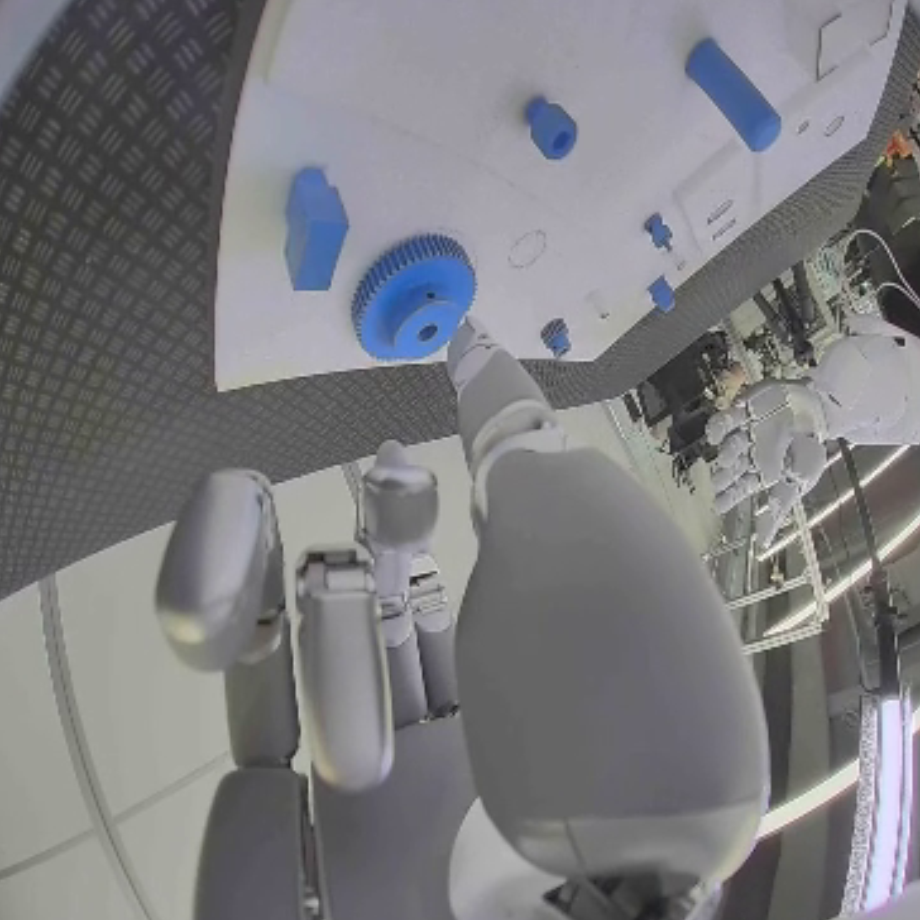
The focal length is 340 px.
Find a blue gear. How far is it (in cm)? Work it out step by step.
Pixel: (420, 291)
Opposite edges: (365, 348), (462, 251)
Span in the image = √((462 − 365)² + (348 − 251)²) = 137 px
Physical span ≈ 5.6 cm
Depth = focal length × physical span / span in the image = 340 × 5.6 / 137 = 13.9 cm
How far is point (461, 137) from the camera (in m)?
0.090
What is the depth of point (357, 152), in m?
0.079
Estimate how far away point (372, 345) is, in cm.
14.7
